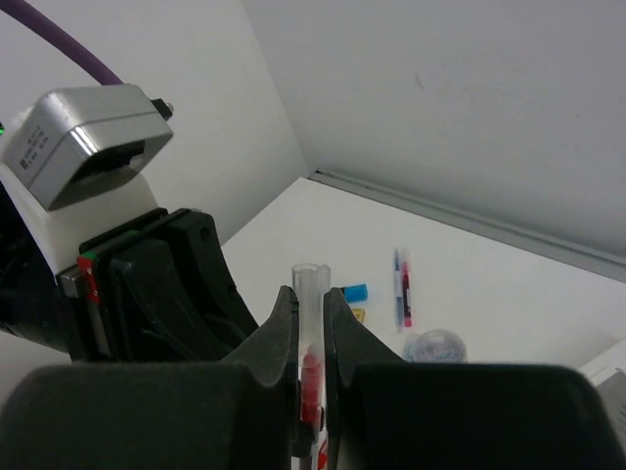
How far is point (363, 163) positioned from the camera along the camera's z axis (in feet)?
2.664

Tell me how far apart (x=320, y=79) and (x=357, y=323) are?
71.1cm

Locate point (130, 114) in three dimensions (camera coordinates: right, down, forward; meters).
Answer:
(-0.068, -0.045, 0.138)

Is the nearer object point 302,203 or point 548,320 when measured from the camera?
point 548,320

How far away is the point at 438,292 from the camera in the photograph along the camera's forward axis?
0.545 meters

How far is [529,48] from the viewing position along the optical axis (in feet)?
1.465

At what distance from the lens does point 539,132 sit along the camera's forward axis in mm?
502

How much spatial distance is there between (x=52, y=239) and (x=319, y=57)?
0.655 meters

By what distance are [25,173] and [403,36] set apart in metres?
0.548

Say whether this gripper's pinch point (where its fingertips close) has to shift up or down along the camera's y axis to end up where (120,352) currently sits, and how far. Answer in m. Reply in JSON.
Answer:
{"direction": "down", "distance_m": 0.025}

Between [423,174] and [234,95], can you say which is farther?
[234,95]

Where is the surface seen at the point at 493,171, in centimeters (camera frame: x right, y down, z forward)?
(27.3, -10.2, 59.5)

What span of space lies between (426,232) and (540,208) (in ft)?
0.558

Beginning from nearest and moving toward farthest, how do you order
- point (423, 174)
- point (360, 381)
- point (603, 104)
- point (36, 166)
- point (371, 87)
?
point (360, 381)
point (36, 166)
point (603, 104)
point (371, 87)
point (423, 174)

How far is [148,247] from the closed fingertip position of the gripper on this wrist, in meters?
0.071

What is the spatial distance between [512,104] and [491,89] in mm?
33

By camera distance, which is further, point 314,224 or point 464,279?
point 314,224

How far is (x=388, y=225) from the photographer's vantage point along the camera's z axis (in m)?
0.672

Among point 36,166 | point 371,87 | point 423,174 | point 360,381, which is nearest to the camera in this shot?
point 360,381

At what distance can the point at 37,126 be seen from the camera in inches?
4.80

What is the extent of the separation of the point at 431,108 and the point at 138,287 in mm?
561

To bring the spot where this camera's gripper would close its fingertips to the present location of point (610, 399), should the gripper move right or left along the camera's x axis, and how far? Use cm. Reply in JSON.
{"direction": "right", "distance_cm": 23.9}

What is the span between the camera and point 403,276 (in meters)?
0.577

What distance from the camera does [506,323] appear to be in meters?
0.480

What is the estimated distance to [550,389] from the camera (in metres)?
0.033

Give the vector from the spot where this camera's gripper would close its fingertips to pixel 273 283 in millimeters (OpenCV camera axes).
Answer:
(-75, 55, 514)

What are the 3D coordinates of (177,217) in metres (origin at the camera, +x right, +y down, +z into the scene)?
(-0.068, -0.010, 0.186)
